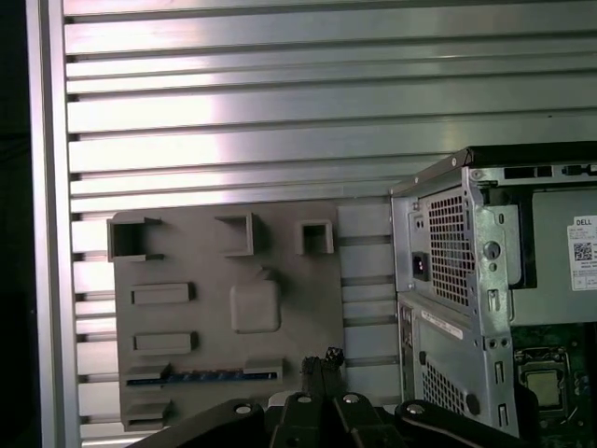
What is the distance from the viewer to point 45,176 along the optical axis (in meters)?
0.364

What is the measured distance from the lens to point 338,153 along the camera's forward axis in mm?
369

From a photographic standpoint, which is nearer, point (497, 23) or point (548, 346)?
point (548, 346)

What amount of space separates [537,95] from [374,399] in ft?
1.139

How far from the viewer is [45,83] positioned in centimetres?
36.7

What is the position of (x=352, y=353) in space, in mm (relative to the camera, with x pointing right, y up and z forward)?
(53, -123, 362)

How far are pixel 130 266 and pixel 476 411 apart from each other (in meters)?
0.311

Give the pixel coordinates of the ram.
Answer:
(201,376)

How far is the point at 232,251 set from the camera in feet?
1.175

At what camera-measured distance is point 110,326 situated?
360 mm

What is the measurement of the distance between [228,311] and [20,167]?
3.812 feet

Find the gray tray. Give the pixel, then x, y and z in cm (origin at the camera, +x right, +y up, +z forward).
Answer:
(298, 318), at (0.0, -8.8, 35.8)

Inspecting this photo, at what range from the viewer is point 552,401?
34.3 centimetres

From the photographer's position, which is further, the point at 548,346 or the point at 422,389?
the point at 548,346

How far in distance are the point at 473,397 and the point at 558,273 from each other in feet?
0.282

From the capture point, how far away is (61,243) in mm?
361

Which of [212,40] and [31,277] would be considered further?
[31,277]

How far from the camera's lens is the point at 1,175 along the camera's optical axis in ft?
3.767

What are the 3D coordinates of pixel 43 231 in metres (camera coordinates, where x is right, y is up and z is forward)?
(-0.253, -0.003, 0.362)
